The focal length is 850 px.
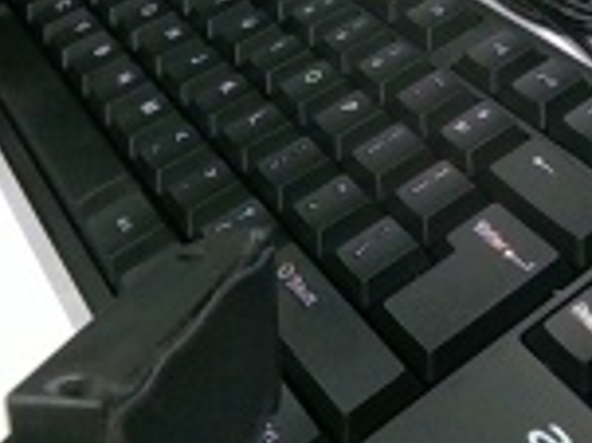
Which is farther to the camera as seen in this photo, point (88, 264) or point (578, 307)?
point (88, 264)

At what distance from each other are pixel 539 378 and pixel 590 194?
0.043m

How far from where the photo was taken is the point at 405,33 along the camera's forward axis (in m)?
0.237

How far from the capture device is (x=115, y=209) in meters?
0.218

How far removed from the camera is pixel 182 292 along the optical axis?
0.269 feet

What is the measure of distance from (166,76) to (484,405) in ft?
0.470

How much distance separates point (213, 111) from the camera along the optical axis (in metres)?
0.232

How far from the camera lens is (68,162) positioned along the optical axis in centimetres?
23.9

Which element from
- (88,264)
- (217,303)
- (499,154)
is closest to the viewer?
(217,303)

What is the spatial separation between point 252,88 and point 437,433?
11.7cm

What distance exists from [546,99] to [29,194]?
0.135m

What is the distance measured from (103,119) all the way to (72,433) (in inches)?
7.53

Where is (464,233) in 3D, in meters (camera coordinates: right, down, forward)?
(0.035, 0.002, 0.175)

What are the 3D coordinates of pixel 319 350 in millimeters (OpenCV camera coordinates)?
(5, 25, 169)

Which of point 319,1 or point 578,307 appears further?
point 319,1

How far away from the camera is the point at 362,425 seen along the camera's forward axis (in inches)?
6.20

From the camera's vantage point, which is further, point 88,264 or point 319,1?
point 319,1

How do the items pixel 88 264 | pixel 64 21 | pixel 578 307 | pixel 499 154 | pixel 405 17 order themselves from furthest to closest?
pixel 64 21 > pixel 405 17 > pixel 88 264 > pixel 499 154 > pixel 578 307

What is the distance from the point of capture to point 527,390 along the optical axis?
15.1 cm

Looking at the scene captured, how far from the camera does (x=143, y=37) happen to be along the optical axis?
0.882 ft

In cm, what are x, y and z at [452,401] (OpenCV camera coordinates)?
(2.9, 3.3, 15.4)

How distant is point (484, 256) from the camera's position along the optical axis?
0.556ft

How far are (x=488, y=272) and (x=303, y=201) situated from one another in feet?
0.163
